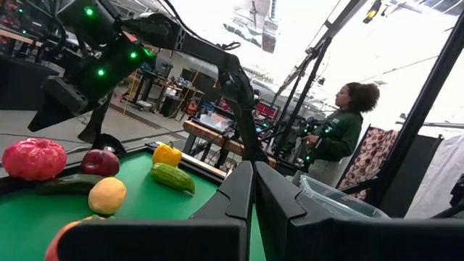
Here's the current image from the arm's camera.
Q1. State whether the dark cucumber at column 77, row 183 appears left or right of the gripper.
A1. left

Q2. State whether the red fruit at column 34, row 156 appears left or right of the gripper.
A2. left

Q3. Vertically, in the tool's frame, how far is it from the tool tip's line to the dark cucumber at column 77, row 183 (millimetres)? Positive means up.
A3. -173

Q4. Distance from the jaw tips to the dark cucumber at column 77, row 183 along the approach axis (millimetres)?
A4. 262

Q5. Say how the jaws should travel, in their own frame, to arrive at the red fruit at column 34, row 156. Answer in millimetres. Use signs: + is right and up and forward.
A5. -341, -114, 250

